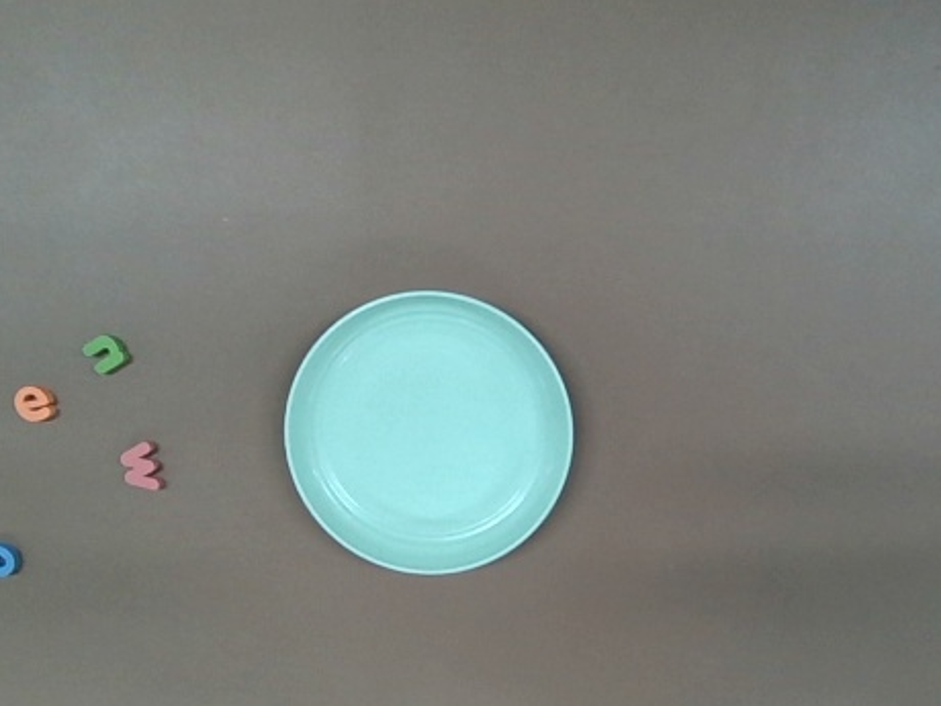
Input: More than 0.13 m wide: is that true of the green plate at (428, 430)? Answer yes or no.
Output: yes
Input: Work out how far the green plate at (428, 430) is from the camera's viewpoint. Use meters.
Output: 0.563 m
